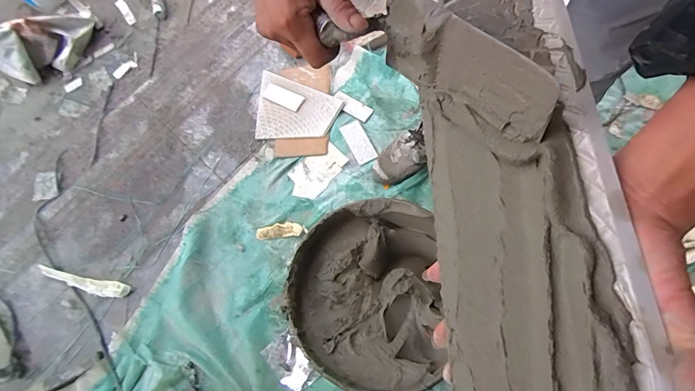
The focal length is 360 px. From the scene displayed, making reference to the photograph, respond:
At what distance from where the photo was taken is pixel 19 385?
2.923ft

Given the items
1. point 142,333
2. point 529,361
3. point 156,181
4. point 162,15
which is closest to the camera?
point 529,361

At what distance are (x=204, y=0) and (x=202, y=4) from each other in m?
0.034

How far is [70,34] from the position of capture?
1.917 meters

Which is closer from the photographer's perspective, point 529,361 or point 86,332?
point 529,361

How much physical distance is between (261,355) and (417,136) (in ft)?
2.244

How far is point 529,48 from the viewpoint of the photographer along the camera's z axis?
0.284 m

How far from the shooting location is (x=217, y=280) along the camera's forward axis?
3.173 ft

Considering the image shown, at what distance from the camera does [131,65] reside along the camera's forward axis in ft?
6.606

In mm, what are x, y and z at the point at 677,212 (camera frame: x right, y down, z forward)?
(200, 10, 219)

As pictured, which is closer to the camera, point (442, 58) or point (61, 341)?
point (442, 58)

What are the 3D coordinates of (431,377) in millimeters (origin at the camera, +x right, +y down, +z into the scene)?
(127, 274, 545)

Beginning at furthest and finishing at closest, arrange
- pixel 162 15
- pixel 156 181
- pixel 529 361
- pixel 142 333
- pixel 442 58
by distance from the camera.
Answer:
pixel 162 15 → pixel 156 181 → pixel 142 333 → pixel 442 58 → pixel 529 361

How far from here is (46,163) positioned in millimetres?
1563

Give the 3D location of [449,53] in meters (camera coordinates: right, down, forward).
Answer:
(0.082, -0.115, 0.292)

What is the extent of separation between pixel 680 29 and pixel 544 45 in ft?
0.260

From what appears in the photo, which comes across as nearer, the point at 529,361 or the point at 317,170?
the point at 529,361

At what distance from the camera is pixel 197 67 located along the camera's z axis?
1498 mm

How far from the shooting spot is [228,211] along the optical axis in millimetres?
1047

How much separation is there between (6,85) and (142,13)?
805mm

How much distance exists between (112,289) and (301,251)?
2.104 feet

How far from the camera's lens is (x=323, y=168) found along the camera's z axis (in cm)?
108.0

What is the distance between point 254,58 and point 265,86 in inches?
5.94
